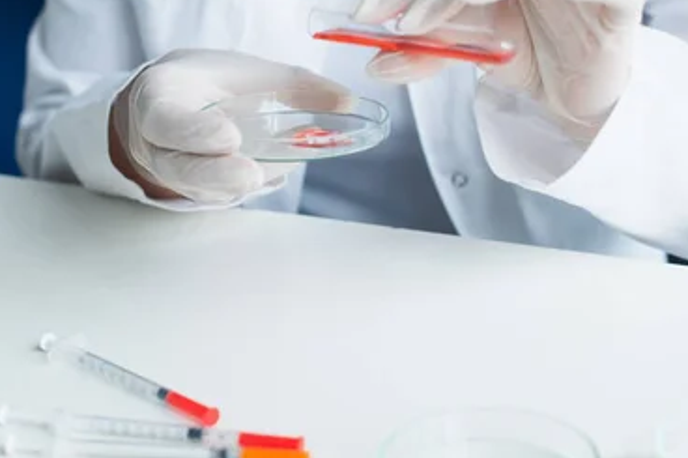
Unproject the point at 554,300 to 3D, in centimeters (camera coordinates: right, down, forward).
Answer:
(11, 4, 71)

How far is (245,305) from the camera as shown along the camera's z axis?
2.36 feet

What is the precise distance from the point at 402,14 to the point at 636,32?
14cm

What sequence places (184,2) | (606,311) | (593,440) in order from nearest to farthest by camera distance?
(593,440)
(606,311)
(184,2)

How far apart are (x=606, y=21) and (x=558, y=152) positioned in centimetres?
12

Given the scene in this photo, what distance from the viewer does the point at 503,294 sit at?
721 mm

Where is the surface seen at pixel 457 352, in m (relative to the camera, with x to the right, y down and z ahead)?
(0.06, 0.06, 0.66)

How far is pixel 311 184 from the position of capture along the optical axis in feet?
3.45

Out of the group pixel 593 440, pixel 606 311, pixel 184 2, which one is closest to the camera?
pixel 593 440

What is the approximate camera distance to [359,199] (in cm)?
104

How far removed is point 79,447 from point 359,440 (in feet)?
0.40

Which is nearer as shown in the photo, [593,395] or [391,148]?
[593,395]

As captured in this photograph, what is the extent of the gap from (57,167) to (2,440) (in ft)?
1.36

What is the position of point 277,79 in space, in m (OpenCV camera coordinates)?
(-0.04, -0.09, 0.79)

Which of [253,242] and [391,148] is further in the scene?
[391,148]

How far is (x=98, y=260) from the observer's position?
0.78m

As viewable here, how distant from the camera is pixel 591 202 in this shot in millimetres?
762

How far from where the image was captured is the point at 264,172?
2.46 feet

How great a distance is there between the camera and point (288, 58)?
3.20 ft

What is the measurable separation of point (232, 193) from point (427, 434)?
0.23 meters

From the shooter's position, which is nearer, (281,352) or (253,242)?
(281,352)

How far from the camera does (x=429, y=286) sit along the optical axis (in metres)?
0.73

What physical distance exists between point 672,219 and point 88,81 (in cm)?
47
